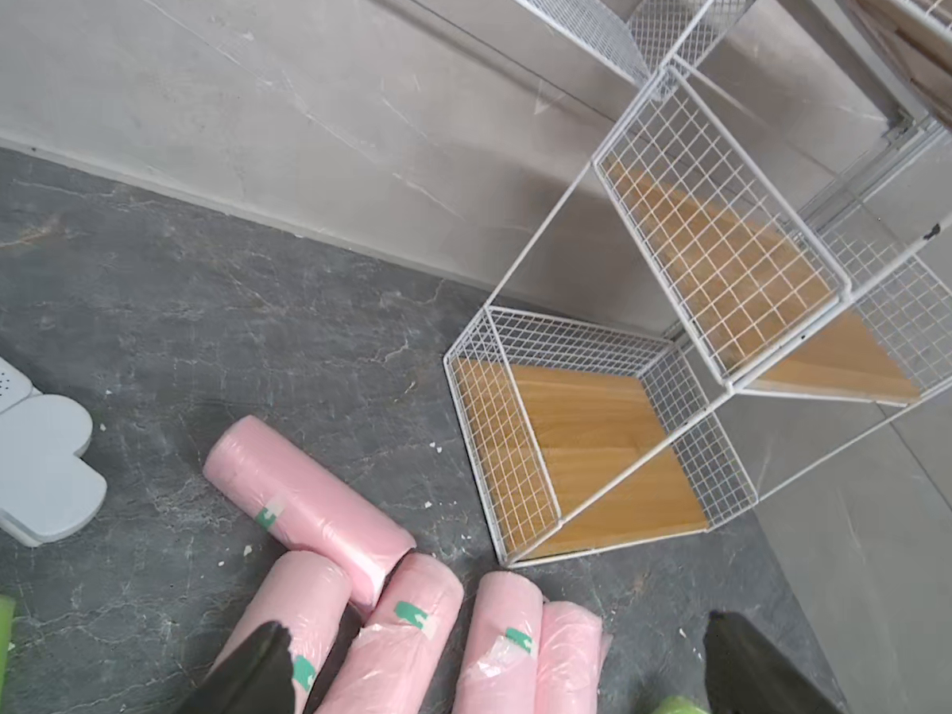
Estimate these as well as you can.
Operator: Sideways move to line up with the longer pink roll at x=310, y=510, please. (in m)
Robot: 0.118 left
Operator: After going 0.4 m forward, am I still short of the longer pink roll at x=310, y=510? Return a boolean.
Robot: false
